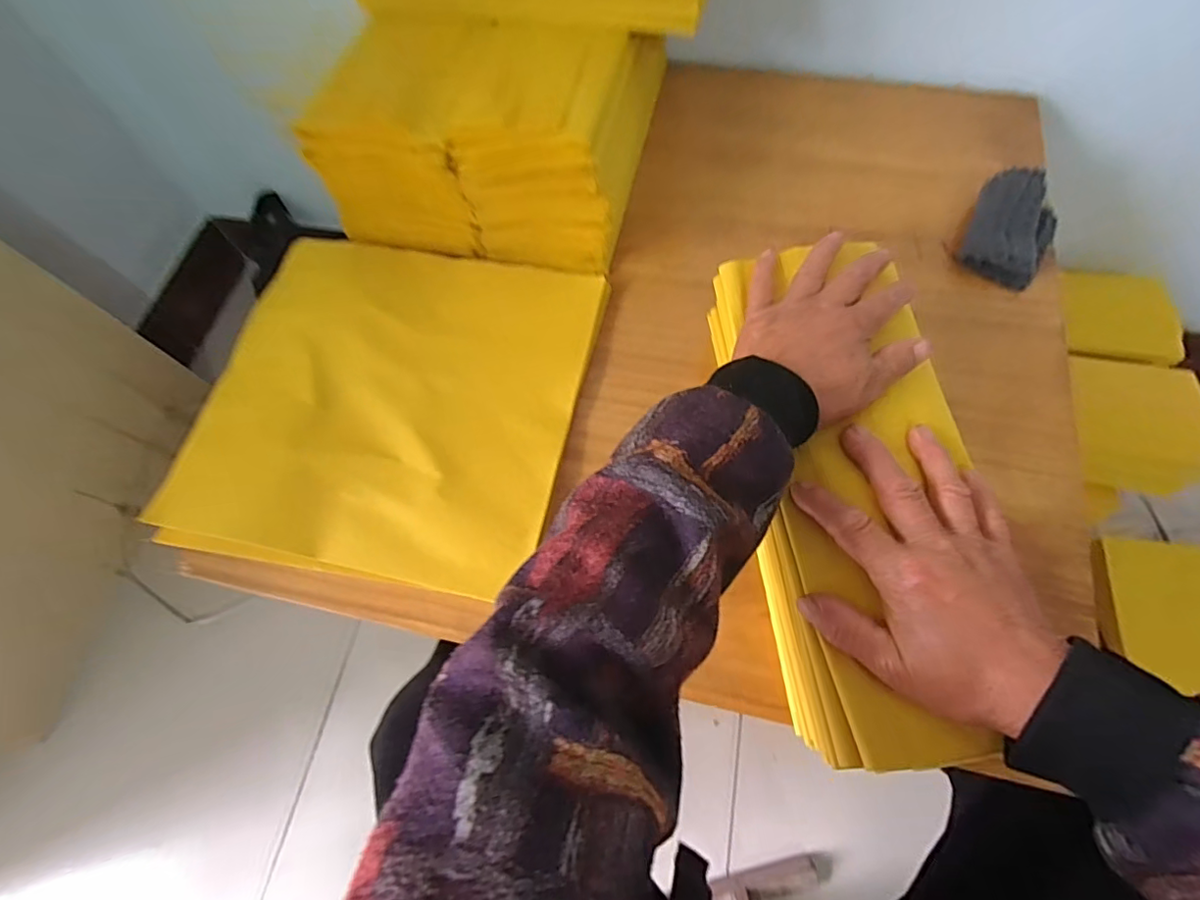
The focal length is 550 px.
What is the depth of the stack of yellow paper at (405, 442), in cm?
47.6
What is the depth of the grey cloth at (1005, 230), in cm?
49.8
